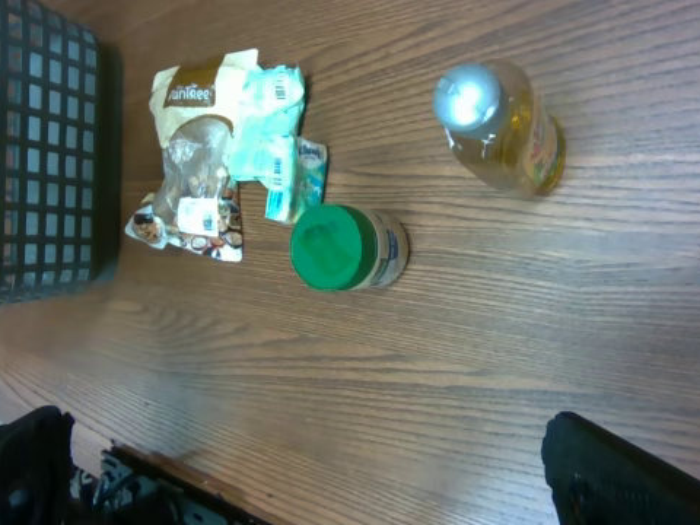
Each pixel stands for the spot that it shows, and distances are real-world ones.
[INFO] the spot at pixel (x=120, y=148)–the spot at pixel (x=667, y=70) distance: 60 centimeters
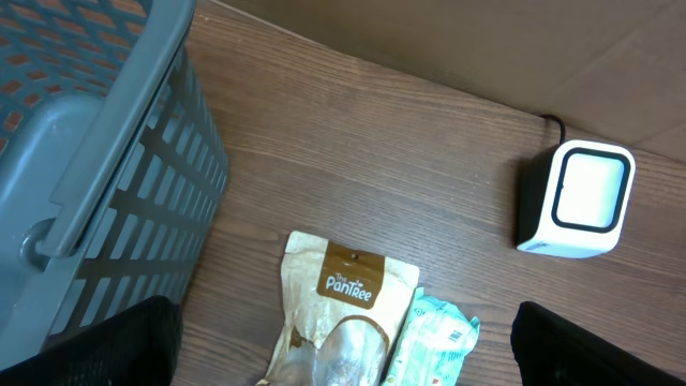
[INFO] the spot at pixel (x=602, y=54)–the spot at pixel (x=327, y=108) distance: 30 centimeters
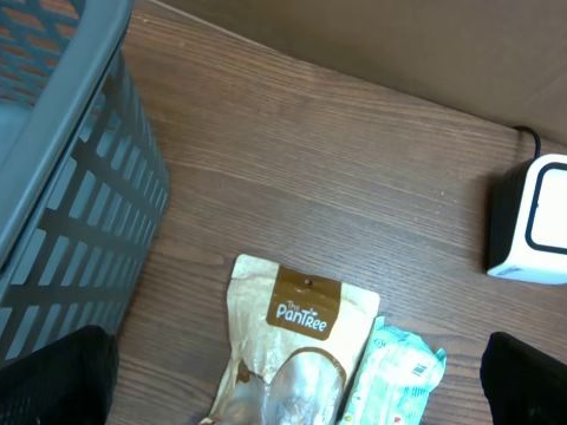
[INFO] the spot at pixel (x=385, y=33)–the spot at pixel (x=162, y=239) distance: 32 centimeters
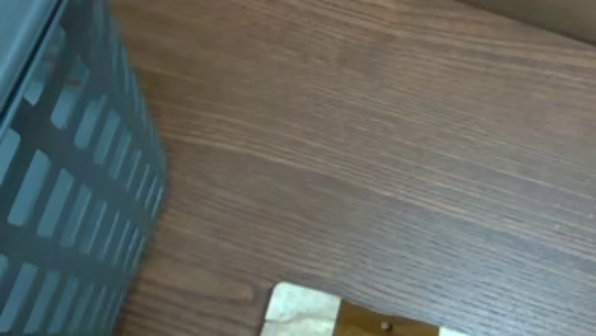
[INFO] the spot at pixel (x=531, y=96)–the spot at pixel (x=118, y=148) distance: 29 centimeters
